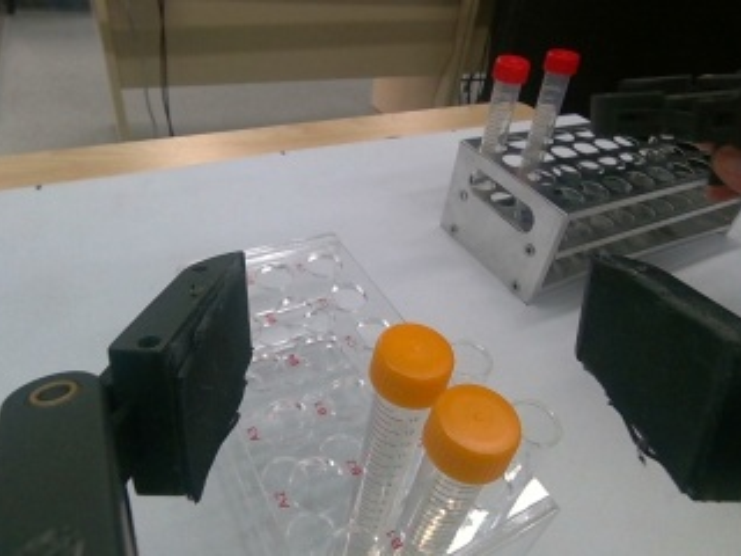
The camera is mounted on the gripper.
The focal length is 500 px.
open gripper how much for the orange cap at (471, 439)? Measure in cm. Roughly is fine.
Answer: 2 cm.
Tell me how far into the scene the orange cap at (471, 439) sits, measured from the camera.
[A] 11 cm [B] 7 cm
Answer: [A] 11 cm
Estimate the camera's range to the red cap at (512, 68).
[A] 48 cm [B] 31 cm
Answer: [B] 31 cm
